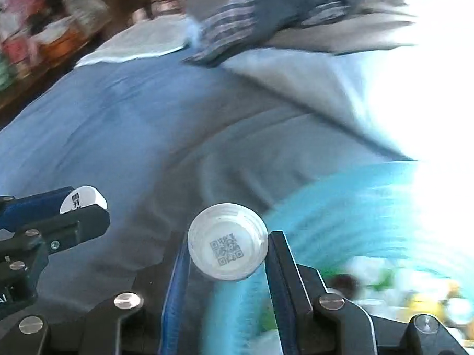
(1) How broad is the white lid at (227,235)? Measure in meters. No need to be exact. Use a full sentence.
Solution: The width across the white lid at (227,235) works out to 0.03 meters.
(2) If you stretched a string from the white lid at (227,235) straight to the light-blue basket at (430,240), how long would it be? Measure in meters. No need to be exact. Use a full sentence.
Solution: The direct distance between the white lid at (227,235) and the light-blue basket at (430,240) works out to 0.32 meters.
